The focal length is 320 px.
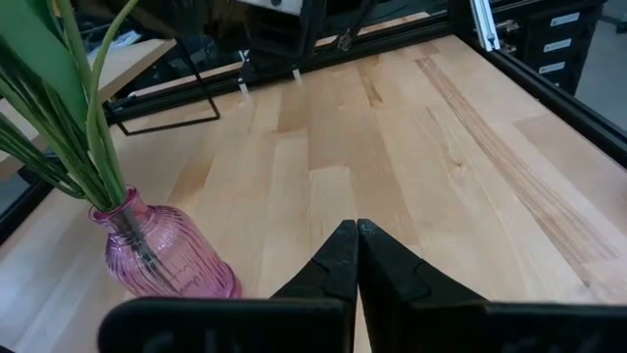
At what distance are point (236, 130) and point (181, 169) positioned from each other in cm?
10.3

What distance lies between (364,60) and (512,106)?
0.968 feet

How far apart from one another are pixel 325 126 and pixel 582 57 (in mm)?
537

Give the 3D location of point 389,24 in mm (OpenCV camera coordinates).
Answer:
(159, -338, 686)

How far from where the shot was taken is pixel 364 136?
40.4cm

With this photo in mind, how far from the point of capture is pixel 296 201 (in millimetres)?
344

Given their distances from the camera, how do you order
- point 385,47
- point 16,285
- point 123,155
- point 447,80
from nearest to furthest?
point 16,285 → point 447,80 → point 123,155 → point 385,47

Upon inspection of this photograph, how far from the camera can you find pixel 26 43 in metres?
0.150

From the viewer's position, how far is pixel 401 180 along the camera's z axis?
0.327m

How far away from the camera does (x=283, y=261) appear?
11.32 inches

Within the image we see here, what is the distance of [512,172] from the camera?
300 millimetres

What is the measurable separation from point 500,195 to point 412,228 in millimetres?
85

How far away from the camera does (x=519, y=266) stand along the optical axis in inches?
9.07

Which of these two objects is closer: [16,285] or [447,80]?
[16,285]

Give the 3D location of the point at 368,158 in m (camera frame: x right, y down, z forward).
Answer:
(0.061, -0.025, 0.369)

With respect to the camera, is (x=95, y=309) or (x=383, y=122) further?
(x=383, y=122)

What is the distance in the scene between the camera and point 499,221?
10.36 inches

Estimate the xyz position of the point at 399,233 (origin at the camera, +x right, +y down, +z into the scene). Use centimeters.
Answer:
(7.3, 4.8, 27.9)

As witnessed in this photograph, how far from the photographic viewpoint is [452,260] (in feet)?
0.810

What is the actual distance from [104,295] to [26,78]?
9.20 inches

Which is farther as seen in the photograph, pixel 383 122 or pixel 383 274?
pixel 383 122

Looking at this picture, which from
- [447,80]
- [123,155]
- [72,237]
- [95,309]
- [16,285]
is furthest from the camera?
[123,155]

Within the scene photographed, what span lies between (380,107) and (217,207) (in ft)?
0.851
